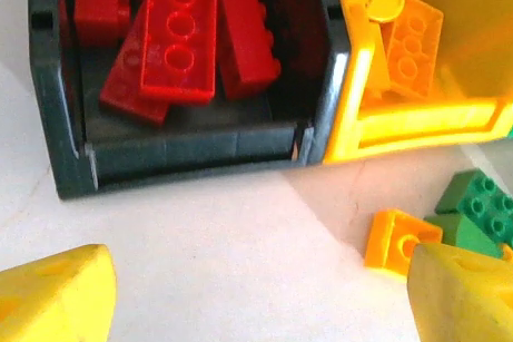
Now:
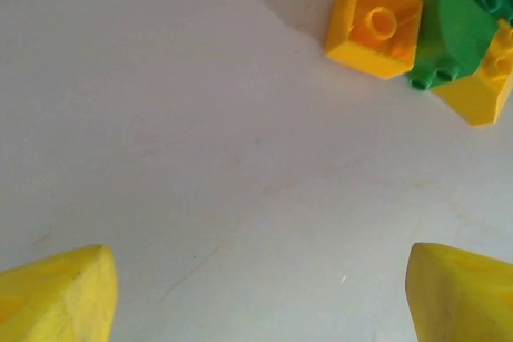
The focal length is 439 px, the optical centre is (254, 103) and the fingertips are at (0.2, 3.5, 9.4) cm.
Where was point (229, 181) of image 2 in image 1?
out of view
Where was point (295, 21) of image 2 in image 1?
[341, 236]
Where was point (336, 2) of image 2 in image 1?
[374, 226]
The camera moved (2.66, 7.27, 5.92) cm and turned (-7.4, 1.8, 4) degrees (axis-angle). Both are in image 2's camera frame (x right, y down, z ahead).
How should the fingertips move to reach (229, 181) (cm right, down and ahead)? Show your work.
In image 1: out of view, so can't triangulate
Depth ≈ 16.6 cm
Right of the camera = (x - centre x) × depth / focal length = (229 - 254) × 16.6 / 439 = -0.9 cm
Down from the camera = (y - centre y) × depth / focal length = (181 - 103) × 16.6 / 439 = 2.9 cm
Offset = (right, down, depth) - fingertips = (-0.9, 2.9, 16.6) - (0.2, 3.5, 9.4) = (-1.1, -0.6, 7.2) cm
If I closed now, would that point be between the fingertips? no
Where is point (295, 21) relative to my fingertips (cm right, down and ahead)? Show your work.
In image 1: (341, 236)
Lens distortion: small
Corrected for the turn = (341, 236) rotated by (7.4, -1.8, -4) degrees = (331, 170)
Disparity in y = 170 - 21 = 149 px
Pixels from centre = 170 - 103 = 67 px
Depth = (focal length × move down - pixels from centre × move ahead) / disparity = (439 × 7.27 - 67 × 5.92) / 149 = (3191.53 - 396.64) / 149 = 2794.89 / 149 = 18.8 cm
Right of the camera = (x - centre x) × depth / focal length = (295 - 254) × 18.8 / 439 = 1.8 cm
Down from the camera = (y - centre y) × depth / focal length = (21 - 103) × 18.8 / 439 = -3.5 cm
Offset = (right, down, depth) - fingertips = (1.8, -3.5, 18.8) - (0.2, 3.5, 9.4) = (1.6, -7.0, 9.4) cm
If I closed now, would that point be between the fingertips? no
